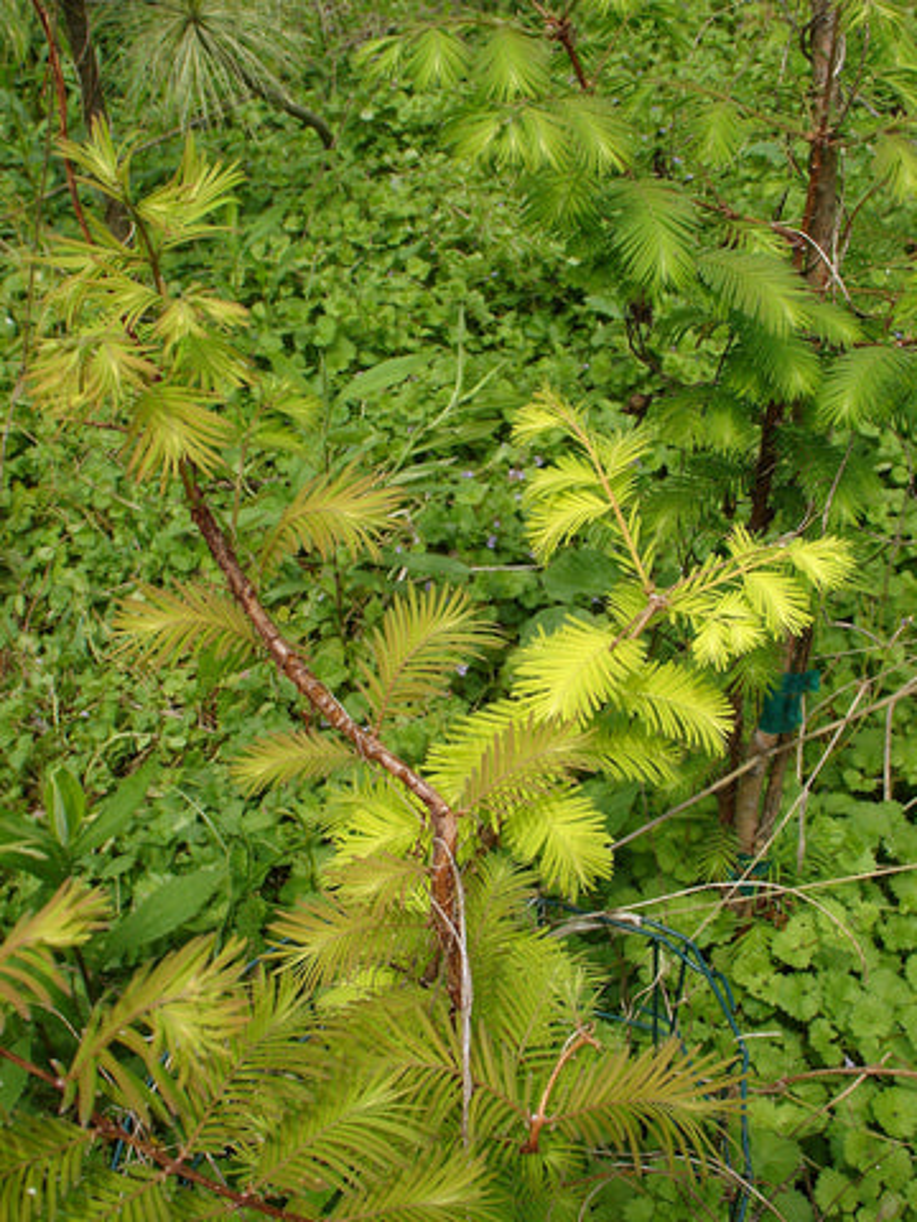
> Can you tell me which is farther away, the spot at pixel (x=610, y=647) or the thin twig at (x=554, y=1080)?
The spot at pixel (x=610, y=647)
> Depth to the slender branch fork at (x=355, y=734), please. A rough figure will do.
About 748 mm
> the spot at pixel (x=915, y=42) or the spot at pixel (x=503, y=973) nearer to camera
The spot at pixel (x=503, y=973)
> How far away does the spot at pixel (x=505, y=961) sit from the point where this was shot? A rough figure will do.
About 763 mm
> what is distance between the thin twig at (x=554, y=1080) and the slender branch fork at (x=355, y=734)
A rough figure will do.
About 215 mm
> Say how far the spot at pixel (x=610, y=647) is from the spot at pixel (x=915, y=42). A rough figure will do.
About 487 mm
